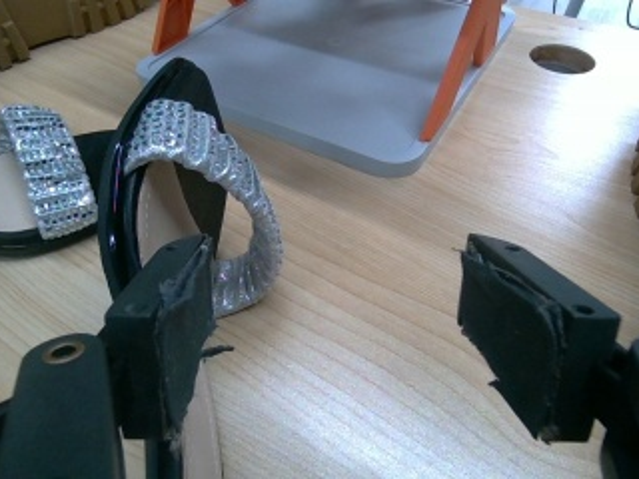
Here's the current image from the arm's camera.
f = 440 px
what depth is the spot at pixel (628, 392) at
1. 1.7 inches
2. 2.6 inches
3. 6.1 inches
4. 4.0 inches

2

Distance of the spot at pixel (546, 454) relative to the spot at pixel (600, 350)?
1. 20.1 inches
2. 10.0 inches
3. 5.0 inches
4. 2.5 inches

3

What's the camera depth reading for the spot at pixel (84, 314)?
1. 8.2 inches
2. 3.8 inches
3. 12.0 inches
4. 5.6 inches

1

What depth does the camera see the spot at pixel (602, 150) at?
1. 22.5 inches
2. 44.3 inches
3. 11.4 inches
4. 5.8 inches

3

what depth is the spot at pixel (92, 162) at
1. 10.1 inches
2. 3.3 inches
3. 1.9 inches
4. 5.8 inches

1

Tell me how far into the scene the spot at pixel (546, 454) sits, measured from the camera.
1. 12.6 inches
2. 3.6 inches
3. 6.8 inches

3

